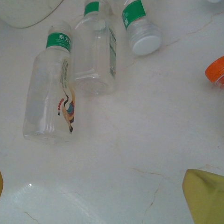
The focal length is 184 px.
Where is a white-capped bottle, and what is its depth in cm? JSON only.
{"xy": [140, 28], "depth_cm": 22.8}
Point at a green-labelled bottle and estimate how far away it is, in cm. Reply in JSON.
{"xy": [50, 98], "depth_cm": 24.1}
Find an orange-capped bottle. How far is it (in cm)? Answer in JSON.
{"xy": [223, 68], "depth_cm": 18.1}
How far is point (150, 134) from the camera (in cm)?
23.5
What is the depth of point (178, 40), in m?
0.25
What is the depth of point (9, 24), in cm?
41.1
